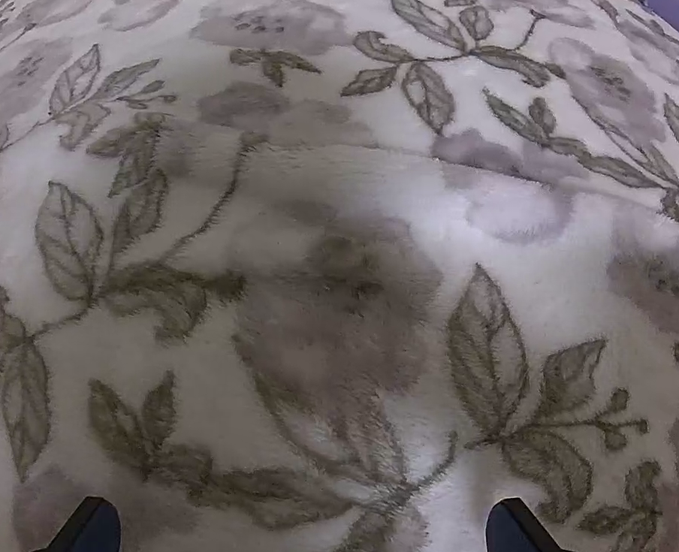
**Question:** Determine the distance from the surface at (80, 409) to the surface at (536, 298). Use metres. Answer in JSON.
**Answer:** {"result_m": 0.146}

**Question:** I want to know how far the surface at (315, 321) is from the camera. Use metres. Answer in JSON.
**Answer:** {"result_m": 0.132}

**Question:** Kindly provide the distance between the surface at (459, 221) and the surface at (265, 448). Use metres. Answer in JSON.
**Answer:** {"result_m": 0.091}

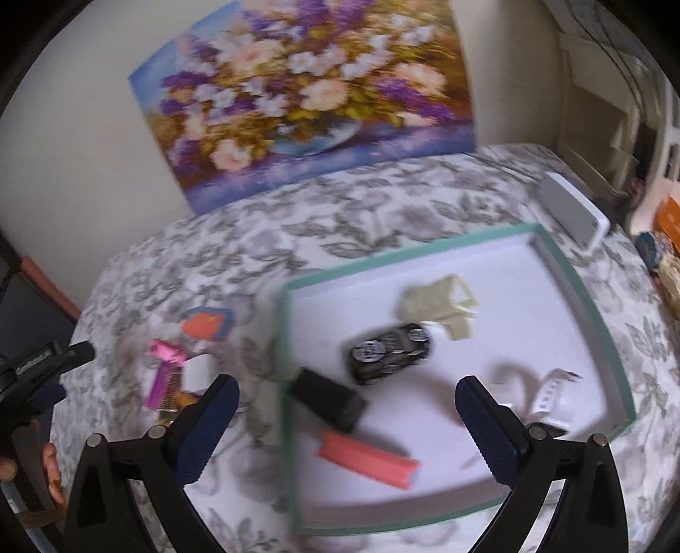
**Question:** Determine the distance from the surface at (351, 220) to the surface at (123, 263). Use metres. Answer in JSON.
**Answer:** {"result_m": 0.665}

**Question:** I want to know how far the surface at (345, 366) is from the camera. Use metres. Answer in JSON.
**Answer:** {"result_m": 0.226}

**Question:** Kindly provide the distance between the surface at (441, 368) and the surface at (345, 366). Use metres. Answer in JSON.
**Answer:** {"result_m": 0.083}

